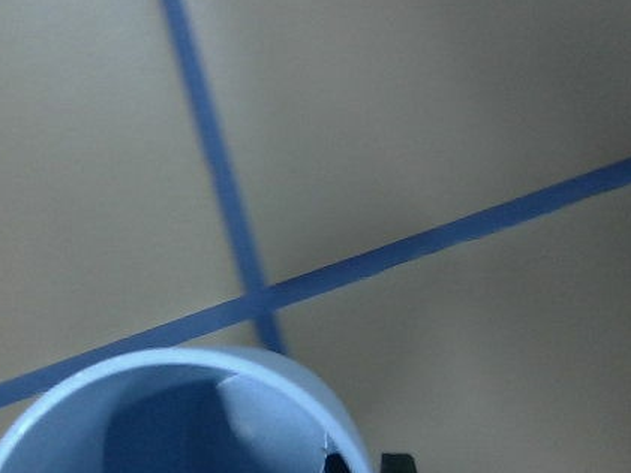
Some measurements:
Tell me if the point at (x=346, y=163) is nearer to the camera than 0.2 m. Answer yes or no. no
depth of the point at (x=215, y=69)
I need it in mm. 301 mm
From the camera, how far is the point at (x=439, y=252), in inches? 11.1 in
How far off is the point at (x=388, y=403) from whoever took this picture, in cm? 27.4 cm
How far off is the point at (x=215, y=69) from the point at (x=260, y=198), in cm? 6.0 cm
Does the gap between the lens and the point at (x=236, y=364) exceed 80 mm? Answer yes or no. yes
